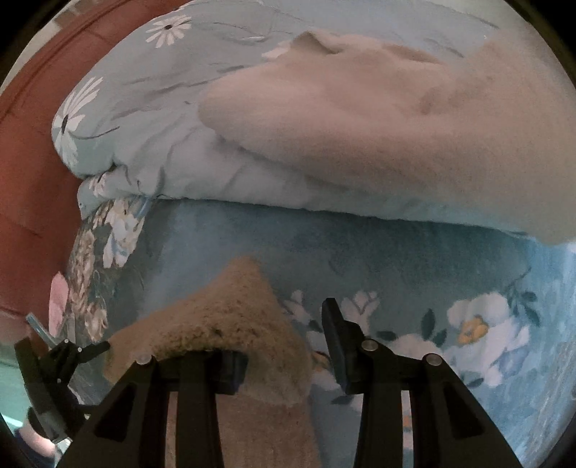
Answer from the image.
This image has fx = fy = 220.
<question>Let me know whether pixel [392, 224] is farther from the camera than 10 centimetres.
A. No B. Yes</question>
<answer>B.</answer>
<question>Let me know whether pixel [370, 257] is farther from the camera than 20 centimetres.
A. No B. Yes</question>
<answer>A.</answer>
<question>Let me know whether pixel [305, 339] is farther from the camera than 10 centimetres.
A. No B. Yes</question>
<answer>B.</answer>
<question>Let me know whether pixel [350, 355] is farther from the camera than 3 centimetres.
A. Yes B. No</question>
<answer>A.</answer>
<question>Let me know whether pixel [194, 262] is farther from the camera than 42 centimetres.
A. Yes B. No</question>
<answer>B.</answer>
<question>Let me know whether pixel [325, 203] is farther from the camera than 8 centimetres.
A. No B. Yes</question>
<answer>B.</answer>
